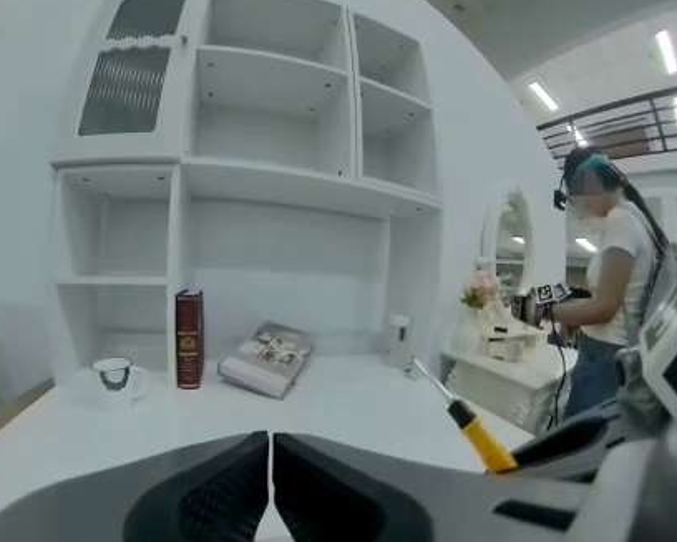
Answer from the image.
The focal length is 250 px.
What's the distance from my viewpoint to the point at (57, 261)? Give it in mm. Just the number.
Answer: 323
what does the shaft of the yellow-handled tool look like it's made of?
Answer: It looks like shiny metal.
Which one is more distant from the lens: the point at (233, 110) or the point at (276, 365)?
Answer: point at (233, 110)
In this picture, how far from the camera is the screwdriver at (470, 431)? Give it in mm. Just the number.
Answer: 163
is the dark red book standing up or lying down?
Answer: standing upright
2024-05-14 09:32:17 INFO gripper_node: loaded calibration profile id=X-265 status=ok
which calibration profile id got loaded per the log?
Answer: X-265
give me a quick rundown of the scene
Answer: A white desk with built-in shelves holds a few items, including a mug, books and a small white container, with a yellow and black handled tool in the gripper area at right. Black gripper jaws are at the bottom of the view. Off to the right, someone in a white t-shirt stands near a white vanity with an oval mirror and flowers.
